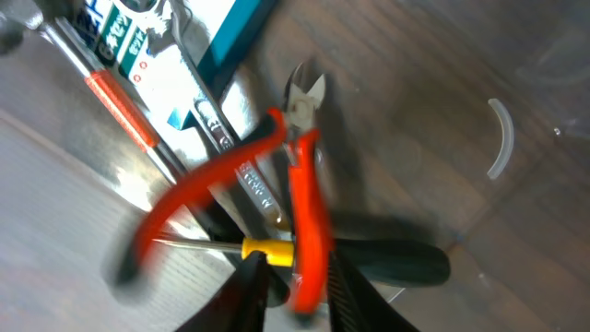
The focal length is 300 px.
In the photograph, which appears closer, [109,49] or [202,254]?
[109,49]

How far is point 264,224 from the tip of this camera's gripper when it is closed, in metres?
0.071

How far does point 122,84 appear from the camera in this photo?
124 mm

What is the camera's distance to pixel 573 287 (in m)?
0.162

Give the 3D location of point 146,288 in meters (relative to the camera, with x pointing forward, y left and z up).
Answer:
(0.187, 0.092, -0.078)

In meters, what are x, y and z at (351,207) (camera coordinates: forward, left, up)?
(0.158, -0.031, -0.022)

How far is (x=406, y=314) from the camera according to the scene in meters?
0.176

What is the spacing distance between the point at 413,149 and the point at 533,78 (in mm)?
60

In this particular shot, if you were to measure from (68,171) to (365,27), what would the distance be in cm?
17.5

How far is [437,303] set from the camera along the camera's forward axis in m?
0.172

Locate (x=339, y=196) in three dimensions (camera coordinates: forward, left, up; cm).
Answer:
(15.7, -2.5, -1.7)

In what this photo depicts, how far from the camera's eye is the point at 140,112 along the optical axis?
12.6 centimetres

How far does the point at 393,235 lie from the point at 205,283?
0.115 metres

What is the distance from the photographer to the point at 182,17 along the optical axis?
11.2cm

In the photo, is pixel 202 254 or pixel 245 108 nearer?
pixel 245 108

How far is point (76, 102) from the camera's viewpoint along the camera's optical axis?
0.155m

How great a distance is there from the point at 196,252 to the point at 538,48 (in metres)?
0.199

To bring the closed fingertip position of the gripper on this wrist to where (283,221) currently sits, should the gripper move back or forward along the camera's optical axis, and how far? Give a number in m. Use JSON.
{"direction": "forward", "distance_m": 0.056}

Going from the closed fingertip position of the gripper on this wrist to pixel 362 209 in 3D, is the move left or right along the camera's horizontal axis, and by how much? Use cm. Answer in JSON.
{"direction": "right", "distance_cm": 3.7}

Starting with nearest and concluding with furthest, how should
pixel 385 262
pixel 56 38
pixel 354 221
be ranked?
1. pixel 56 38
2. pixel 385 262
3. pixel 354 221

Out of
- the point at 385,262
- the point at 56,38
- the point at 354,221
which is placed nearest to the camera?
the point at 56,38

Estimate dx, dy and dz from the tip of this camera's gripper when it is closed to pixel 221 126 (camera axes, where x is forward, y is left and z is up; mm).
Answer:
(34, 30, 51)

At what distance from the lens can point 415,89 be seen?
0.138m

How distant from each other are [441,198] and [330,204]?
5.7 cm

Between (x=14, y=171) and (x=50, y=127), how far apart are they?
1.52 inches

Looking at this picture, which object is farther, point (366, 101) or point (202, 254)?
point (202, 254)

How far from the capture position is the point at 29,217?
179 millimetres
